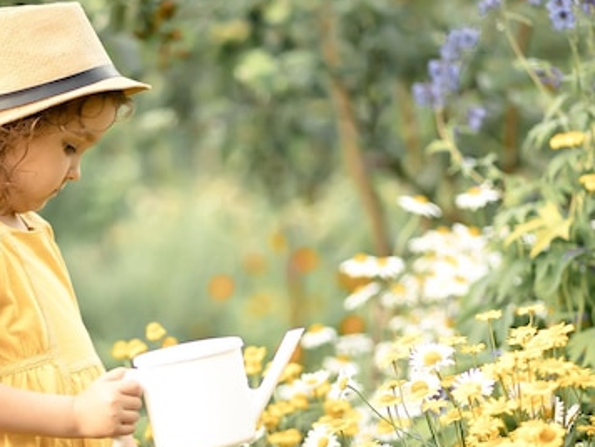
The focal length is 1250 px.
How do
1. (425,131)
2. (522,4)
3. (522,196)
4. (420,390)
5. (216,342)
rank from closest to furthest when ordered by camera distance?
1. (216,342)
2. (420,390)
3. (522,196)
4. (522,4)
5. (425,131)

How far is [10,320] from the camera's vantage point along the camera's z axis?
5.60ft

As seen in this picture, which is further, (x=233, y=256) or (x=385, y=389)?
(x=233, y=256)

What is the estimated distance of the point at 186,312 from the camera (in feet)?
21.2

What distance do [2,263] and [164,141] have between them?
5.37 metres

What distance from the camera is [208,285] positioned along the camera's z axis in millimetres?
6610

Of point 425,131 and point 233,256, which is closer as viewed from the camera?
point 425,131

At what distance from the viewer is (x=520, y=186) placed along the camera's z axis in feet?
9.19

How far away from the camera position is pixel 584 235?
2578mm

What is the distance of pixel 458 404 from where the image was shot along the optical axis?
212cm

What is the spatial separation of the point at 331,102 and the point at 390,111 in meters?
0.60

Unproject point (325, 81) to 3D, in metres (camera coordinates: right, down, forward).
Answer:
(0.10, -0.52, 4.60)

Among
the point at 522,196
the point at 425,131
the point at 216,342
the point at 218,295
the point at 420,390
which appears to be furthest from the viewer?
the point at 218,295

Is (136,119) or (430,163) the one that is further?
(136,119)

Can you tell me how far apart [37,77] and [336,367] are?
1.47m

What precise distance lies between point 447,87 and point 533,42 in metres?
1.96

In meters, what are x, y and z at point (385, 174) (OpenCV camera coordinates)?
(0.34, -0.19, 4.92)

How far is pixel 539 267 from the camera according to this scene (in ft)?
8.38

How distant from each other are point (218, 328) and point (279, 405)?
3887 mm

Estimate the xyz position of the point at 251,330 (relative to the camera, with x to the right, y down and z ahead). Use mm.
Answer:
(-219, 511, 5978)

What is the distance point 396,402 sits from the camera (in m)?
2.12

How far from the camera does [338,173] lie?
252 inches

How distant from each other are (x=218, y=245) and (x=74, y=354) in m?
5.39
